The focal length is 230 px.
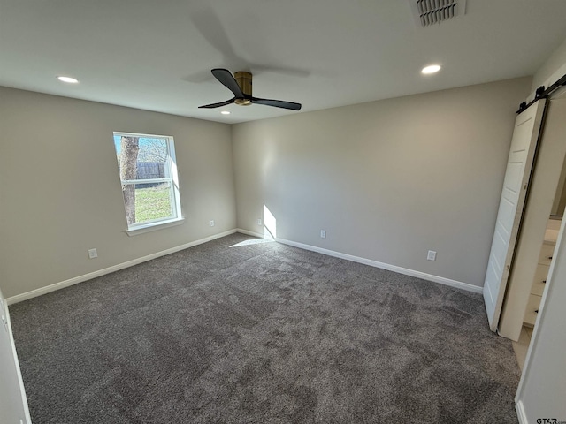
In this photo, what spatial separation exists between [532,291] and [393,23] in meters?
2.45

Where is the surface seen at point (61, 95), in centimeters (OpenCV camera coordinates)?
(-256, -134, 266)

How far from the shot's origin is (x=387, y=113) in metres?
2.91

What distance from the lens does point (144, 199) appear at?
12.2ft

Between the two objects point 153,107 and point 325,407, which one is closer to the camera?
point 325,407

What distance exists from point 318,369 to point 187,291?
1798 millimetres

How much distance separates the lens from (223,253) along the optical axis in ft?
13.0

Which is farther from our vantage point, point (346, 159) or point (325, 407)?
point (346, 159)

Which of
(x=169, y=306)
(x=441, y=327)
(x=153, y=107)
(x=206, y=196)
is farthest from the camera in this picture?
(x=206, y=196)

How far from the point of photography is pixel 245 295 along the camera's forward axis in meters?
2.69

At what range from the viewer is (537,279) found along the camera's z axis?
198 centimetres

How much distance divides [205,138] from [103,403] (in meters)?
3.82

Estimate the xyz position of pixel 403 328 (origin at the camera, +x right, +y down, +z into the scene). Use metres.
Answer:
(1.11, 1.07, 2.12)

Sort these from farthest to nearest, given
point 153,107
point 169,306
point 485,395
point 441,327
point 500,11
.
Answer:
point 153,107
point 169,306
point 441,327
point 485,395
point 500,11

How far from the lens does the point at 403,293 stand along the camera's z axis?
8.73ft

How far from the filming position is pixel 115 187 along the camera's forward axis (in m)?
3.23

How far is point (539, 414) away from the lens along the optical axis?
117 cm

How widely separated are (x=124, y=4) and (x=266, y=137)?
3.06 m

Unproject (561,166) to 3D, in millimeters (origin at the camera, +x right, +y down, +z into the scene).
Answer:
(1933, -317, 1600)

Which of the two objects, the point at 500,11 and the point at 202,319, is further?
the point at 202,319

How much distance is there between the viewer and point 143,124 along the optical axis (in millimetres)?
3434

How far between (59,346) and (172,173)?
8.92 feet

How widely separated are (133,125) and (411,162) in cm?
384
